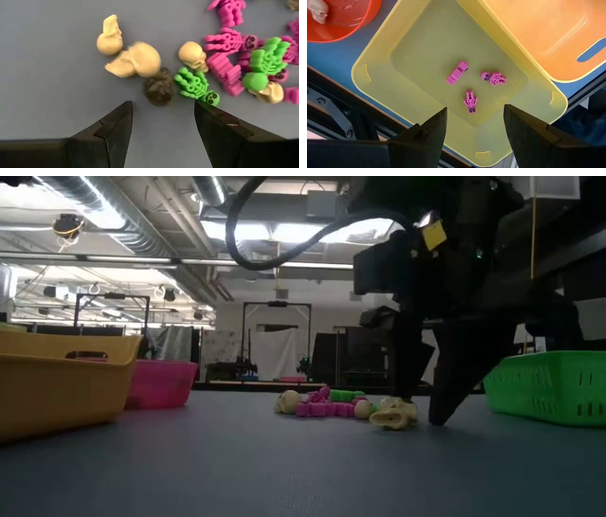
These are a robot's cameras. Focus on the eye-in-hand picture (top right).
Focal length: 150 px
Prompt: Is the separation between the yellow tray at pixel (410,46) and the tool tip below 7 cm? (yes/no)
Response: no

